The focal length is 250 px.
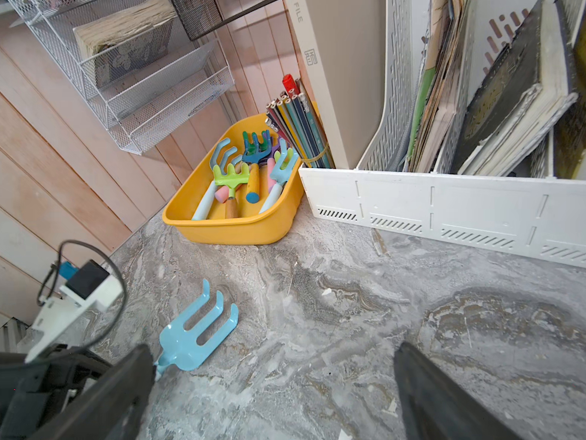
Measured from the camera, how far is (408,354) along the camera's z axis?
9.1cm

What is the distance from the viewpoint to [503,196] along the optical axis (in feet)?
0.802

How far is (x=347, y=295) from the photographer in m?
0.308

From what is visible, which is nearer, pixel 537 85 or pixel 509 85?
pixel 537 85

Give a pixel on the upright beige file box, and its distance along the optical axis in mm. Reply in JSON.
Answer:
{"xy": [335, 91], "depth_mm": 274}

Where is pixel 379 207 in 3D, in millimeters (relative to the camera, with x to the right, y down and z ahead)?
(110, -15, 334)

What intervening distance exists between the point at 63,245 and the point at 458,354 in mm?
702

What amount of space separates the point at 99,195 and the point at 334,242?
1.909ft

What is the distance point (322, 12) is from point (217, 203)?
15.53 inches

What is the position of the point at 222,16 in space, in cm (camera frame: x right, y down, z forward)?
(-17.9, -47.6, 61.0)

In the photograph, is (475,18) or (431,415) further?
(475,18)

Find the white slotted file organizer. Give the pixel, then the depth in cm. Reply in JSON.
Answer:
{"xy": [475, 211], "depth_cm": 26.9}

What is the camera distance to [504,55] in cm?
35.6

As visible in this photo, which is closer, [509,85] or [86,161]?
[509,85]

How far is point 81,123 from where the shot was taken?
52.9cm

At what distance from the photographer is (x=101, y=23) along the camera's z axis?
0.432 metres

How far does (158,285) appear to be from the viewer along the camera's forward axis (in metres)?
0.431

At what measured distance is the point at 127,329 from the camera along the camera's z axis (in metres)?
0.384

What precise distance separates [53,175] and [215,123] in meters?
0.457
